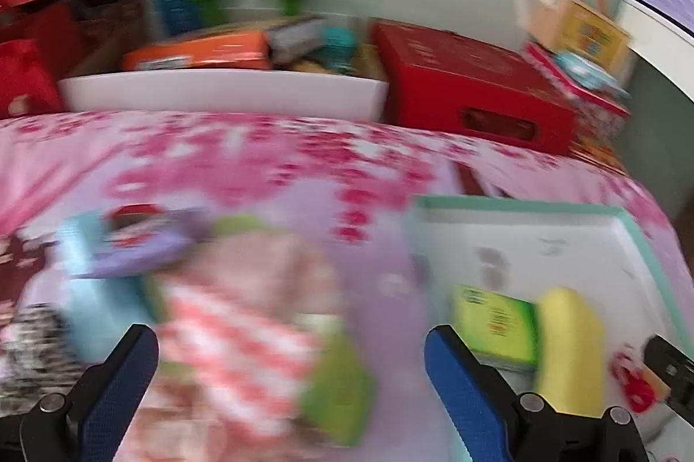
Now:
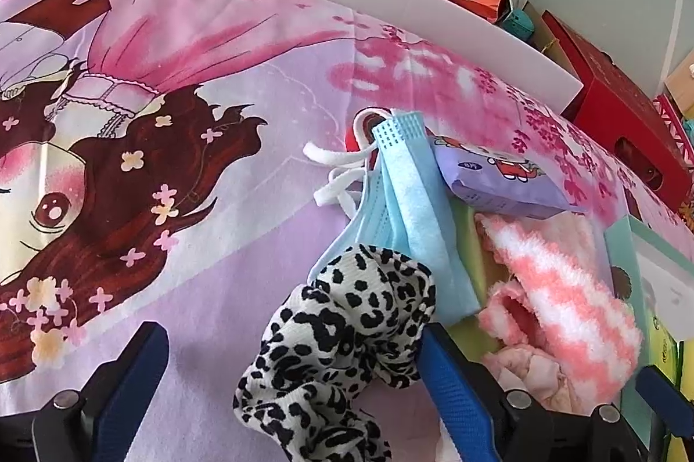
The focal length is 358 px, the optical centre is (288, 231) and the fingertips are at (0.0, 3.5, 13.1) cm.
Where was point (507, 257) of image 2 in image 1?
[169, 300]
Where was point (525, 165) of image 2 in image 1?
[156, 228]
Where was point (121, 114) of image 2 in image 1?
out of view
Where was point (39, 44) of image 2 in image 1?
out of view
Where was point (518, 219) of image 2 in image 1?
[169, 268]
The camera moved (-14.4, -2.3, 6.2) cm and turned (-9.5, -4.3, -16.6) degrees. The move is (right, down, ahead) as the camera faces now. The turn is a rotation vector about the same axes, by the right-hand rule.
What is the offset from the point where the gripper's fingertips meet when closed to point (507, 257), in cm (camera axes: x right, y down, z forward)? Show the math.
Same point in image 1: (169, 300)
Lens distortion: too large to triangulate
Depth ≈ 12.7 cm
Right of the camera ≈ 9.0 cm
Down from the camera ≈ 1.1 cm
Offset = (right, down, depth) - fingertips = (9.0, 1.1, 12.7) - (0.0, 3.5, 13.1) = (9.0, -2.4, -0.4) cm
Is that point where the fingertips would close? no
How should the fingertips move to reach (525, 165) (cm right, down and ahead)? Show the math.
Same point in image 1: (156, 228)
Lens distortion: too large to triangulate
Depth ≈ 11.9 cm
Right of the camera ≈ 9.5 cm
Down from the camera ≈ -2.7 cm
Offset = (right, down, depth) - fingertips = (9.5, -2.7, 11.9) - (0.0, 3.5, 13.1) = (9.5, -6.2, -1.2) cm
Is that point where the fingertips would close? no
